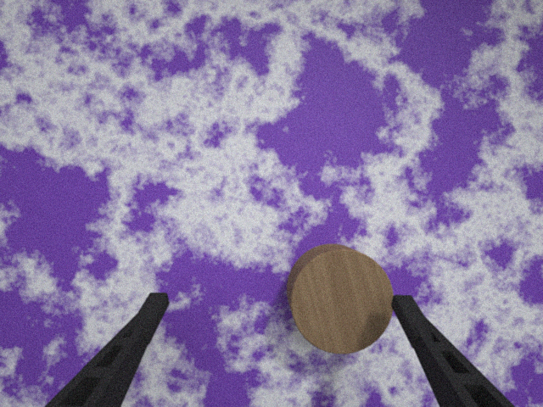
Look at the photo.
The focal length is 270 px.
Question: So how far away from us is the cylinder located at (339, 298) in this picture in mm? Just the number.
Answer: 126

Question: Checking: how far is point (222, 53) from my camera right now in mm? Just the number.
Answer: 146

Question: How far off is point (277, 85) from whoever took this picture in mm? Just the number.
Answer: 147

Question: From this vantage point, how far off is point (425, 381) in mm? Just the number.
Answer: 149

